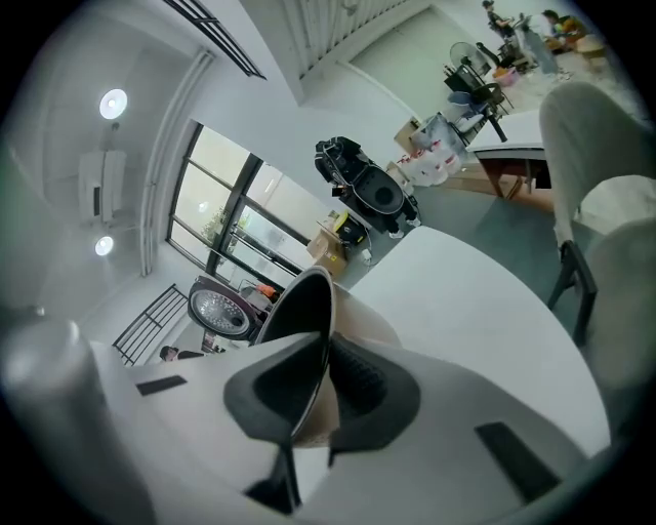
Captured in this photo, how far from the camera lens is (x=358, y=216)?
8.762ft

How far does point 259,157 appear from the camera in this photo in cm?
249.9

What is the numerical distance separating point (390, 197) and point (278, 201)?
2.530 m

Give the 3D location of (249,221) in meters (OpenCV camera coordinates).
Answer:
(-1.808, -0.840, 3.281)

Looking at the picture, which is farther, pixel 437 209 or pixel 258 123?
pixel 258 123

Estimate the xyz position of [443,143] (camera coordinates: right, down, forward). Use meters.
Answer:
(1.558, -1.564, 1.504)

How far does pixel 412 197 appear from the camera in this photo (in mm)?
1484

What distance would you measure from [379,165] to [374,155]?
202 mm

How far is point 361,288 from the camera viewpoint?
1.586 ft

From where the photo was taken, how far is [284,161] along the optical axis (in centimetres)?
253.0

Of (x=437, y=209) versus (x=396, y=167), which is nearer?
(x=437, y=209)

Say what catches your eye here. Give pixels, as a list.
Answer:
- pot [297, 314]

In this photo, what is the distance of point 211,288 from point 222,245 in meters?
3.902

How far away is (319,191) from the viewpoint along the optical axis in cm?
277.1

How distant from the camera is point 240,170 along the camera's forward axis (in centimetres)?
275.3

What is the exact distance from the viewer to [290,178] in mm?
2673

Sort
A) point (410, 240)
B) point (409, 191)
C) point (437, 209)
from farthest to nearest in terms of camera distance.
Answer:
point (409, 191) → point (437, 209) → point (410, 240)

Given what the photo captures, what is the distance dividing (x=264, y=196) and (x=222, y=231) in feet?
4.625
